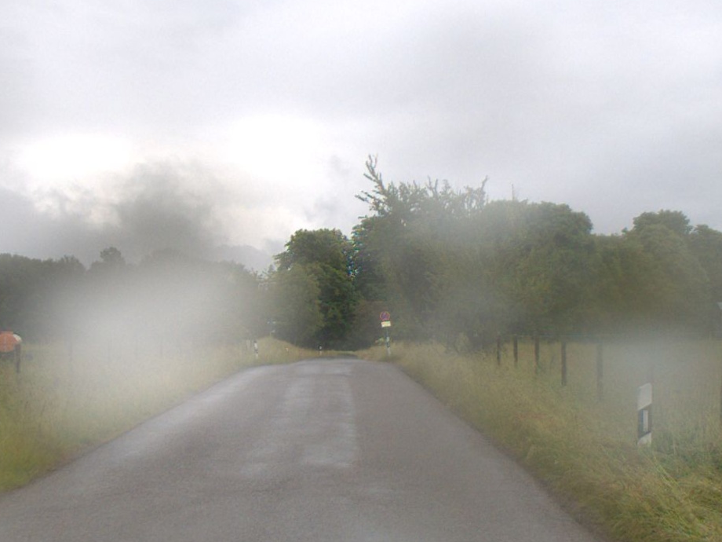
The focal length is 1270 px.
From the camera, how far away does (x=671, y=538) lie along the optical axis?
25.3ft

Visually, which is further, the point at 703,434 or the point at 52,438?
the point at 52,438

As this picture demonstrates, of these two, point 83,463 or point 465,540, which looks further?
point 83,463

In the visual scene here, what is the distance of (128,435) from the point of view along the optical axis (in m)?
17.9

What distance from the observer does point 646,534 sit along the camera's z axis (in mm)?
8266

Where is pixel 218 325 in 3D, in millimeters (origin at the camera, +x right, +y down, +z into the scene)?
(-6601, 2410, 58667)

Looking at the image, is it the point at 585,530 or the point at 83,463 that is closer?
the point at 585,530

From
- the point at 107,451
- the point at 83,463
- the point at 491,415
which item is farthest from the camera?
the point at 491,415

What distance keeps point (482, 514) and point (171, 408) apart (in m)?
13.8

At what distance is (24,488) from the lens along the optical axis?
40.9 feet

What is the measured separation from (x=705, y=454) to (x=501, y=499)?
70.0 inches

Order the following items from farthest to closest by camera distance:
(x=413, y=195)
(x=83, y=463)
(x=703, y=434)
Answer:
(x=413, y=195), (x=83, y=463), (x=703, y=434)

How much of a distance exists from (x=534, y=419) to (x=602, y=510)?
3.96 metres

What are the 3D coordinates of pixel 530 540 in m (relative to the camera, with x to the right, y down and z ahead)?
(1.21, 1.83, 8.96)

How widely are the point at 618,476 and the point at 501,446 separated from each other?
6.44 meters

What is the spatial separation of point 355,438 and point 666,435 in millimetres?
5318

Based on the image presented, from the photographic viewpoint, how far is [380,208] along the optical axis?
56.1 meters

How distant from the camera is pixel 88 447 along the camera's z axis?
52.6ft

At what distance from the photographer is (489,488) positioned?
11.6 m

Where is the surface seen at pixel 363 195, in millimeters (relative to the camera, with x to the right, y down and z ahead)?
(138, -3330, 58981)

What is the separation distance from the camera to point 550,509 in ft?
34.8

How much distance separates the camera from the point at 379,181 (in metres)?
56.0

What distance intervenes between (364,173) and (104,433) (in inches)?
1559
